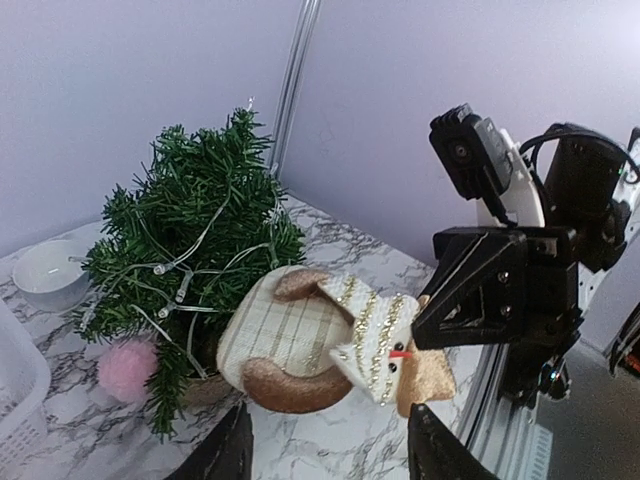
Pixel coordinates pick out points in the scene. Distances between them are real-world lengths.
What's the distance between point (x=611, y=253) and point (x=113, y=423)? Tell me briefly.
I'd say 510 mm.
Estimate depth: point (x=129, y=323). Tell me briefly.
It's about 187 mm away.
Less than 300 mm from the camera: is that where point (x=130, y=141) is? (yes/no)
no
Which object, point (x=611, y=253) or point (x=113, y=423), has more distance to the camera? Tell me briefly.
I think point (x=113, y=423).
